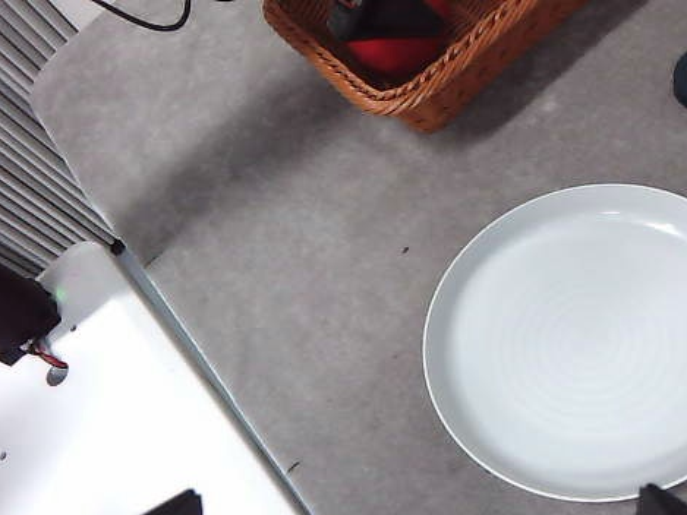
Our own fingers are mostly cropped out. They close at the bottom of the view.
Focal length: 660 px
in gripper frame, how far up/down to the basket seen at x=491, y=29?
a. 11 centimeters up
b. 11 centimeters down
a
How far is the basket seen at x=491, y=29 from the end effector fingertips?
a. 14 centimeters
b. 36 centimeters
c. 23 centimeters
b
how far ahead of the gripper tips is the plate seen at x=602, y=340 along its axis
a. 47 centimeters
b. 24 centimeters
b
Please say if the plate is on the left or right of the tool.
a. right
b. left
a
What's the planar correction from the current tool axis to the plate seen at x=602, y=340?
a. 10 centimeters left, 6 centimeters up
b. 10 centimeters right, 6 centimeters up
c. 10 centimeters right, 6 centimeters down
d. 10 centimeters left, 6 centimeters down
c
